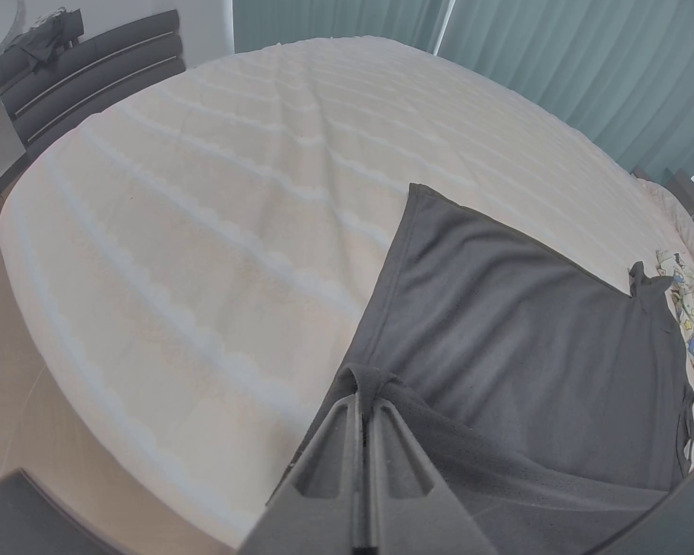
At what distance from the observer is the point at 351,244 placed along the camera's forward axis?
20.8 centimetres

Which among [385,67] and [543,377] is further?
[385,67]

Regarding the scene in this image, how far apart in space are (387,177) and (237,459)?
0.932 ft

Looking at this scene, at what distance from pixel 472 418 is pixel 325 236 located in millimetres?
176

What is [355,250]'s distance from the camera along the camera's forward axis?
0.675 feet

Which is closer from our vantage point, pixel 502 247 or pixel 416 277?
pixel 416 277

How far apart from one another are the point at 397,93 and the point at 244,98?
0.965 ft

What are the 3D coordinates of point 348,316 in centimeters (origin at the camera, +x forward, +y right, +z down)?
(17.4, 0.1, 2.8)

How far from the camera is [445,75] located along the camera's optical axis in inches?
24.32

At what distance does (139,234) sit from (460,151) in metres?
0.417

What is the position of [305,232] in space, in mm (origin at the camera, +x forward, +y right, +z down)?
(206, -35, -38)

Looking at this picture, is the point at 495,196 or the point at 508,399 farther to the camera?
the point at 495,196

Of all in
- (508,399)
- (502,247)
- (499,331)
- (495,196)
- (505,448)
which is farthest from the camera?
(495,196)

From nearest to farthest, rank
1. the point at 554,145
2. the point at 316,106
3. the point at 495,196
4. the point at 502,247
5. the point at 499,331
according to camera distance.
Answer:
the point at 499,331
the point at 502,247
the point at 495,196
the point at 316,106
the point at 554,145

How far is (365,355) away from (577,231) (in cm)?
38.9

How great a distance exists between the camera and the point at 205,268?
6.97 inches

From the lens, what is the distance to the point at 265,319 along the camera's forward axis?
0.165 metres

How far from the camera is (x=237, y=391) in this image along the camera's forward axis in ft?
0.453

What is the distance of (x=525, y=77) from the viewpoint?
0.897m

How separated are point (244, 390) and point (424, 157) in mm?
326

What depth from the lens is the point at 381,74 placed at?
48.9cm

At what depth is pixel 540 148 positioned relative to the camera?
439 mm

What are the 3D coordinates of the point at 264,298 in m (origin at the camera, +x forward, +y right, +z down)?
(0.172, -0.059, 0.015)
